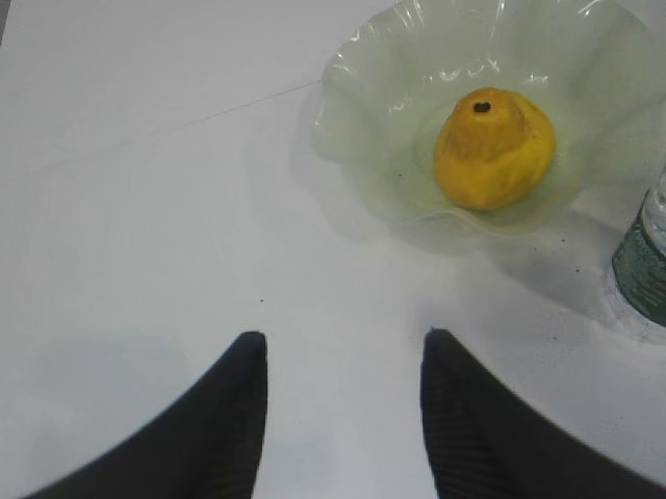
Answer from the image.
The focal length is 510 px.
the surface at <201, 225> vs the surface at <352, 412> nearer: surface at <352, 412>
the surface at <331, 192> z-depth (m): 0.379
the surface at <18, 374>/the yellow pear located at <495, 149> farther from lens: surface at <18, 374>
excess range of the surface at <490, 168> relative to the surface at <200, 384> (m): 0.204
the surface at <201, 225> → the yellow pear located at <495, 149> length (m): 0.221
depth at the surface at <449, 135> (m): 0.303
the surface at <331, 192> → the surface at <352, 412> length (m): 0.159
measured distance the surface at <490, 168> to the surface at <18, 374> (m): 0.342
